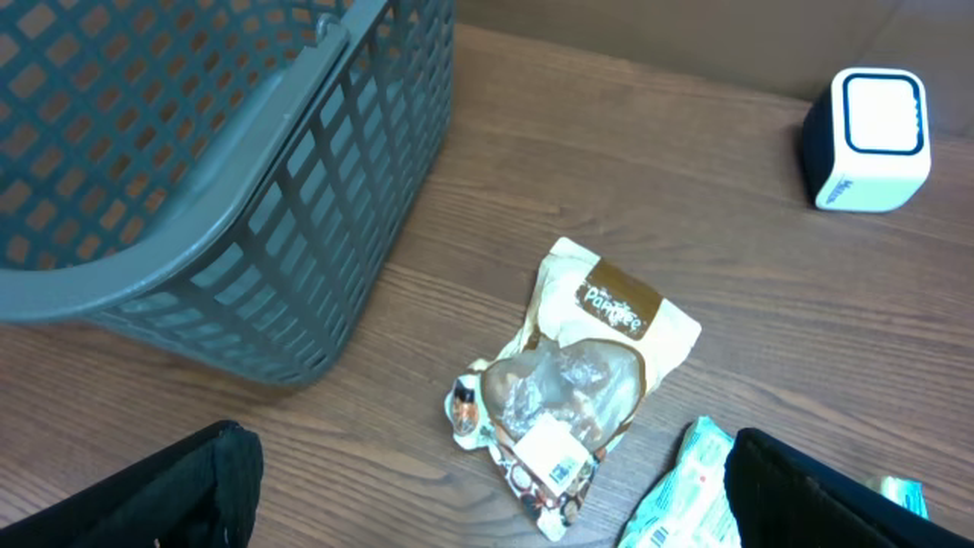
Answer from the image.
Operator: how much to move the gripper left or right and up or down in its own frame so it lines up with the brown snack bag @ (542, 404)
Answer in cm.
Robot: right: 4.2, down: 19.0
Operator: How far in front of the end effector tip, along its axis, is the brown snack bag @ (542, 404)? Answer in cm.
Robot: 23.5
